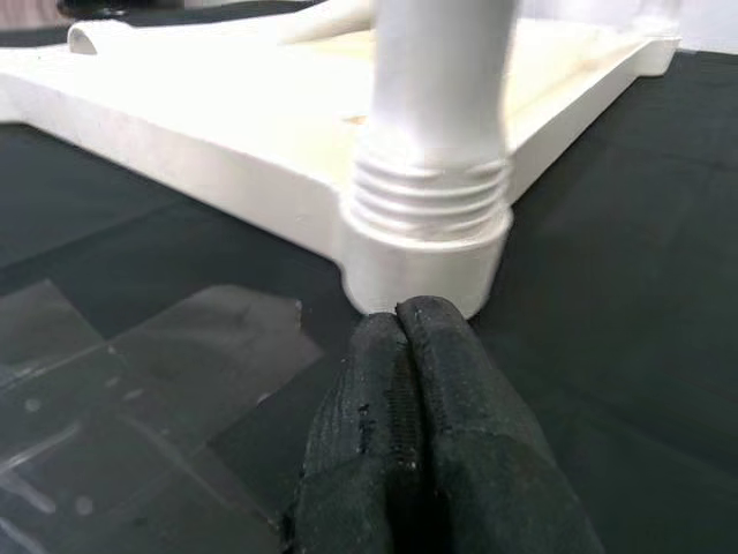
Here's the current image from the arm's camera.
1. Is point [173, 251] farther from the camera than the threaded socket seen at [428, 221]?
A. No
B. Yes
B.
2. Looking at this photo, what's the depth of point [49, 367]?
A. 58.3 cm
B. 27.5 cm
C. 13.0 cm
C.
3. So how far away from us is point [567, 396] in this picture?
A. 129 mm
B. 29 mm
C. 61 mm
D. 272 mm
A.
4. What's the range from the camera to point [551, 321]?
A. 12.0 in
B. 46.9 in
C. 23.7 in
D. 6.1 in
D.
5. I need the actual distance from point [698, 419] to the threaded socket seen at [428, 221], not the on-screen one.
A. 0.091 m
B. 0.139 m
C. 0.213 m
A.
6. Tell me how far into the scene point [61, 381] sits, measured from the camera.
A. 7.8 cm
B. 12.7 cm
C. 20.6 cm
B.
